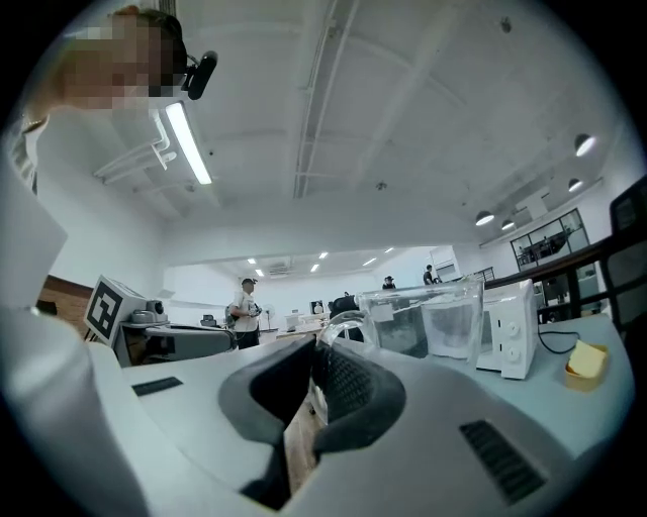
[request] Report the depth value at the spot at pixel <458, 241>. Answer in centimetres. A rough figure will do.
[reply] Roughly 418 cm.
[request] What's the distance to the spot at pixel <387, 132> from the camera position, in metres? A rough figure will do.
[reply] I'd estimate 2.04 m.
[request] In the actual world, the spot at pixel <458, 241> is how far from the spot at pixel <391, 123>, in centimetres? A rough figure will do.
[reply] Looks like 449 cm.
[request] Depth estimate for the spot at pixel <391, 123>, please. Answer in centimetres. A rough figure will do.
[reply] The camera is 189 cm from the spot at pixel <391, 123>.
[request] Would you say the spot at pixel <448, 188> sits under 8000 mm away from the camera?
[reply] Yes.
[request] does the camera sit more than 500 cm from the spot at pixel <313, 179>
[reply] No.
